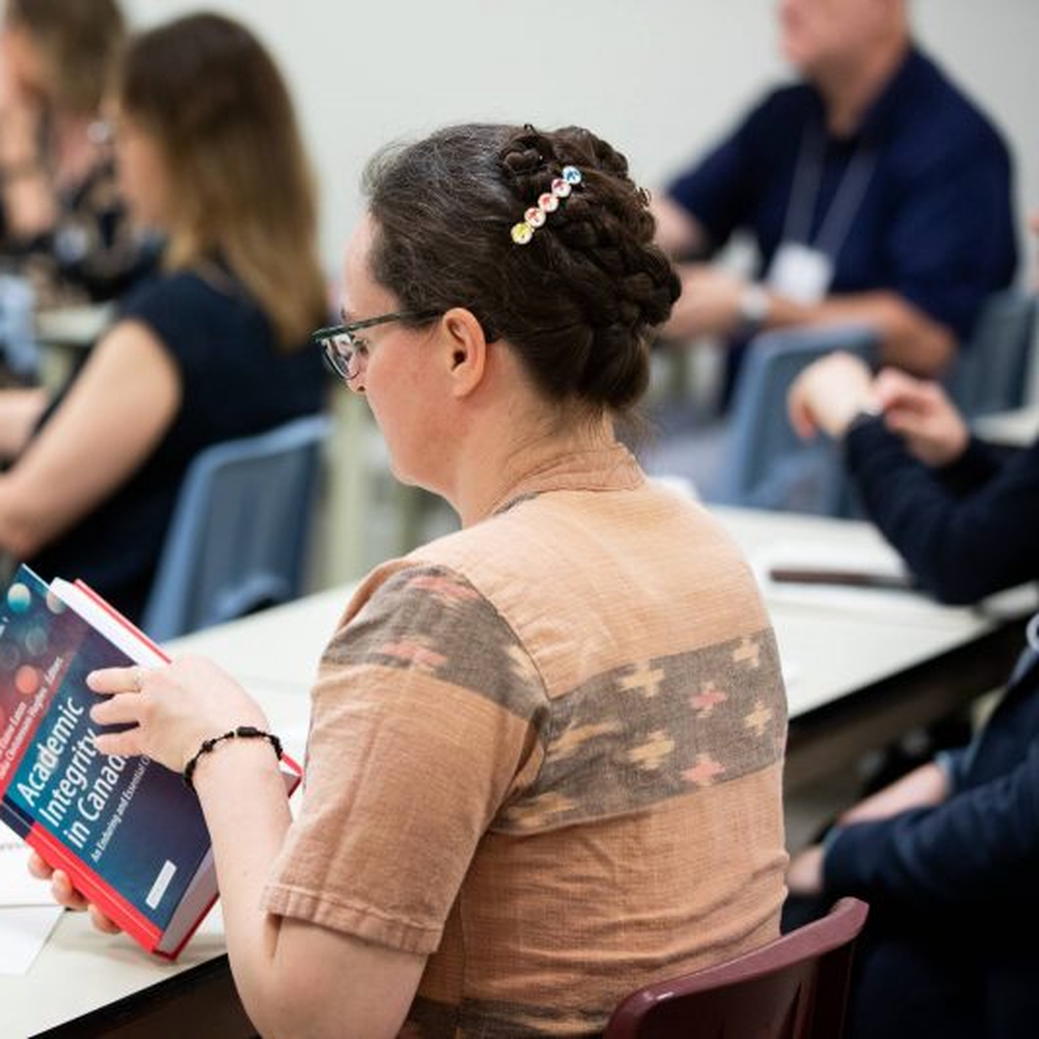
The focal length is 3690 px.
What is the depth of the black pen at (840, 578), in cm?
370.1
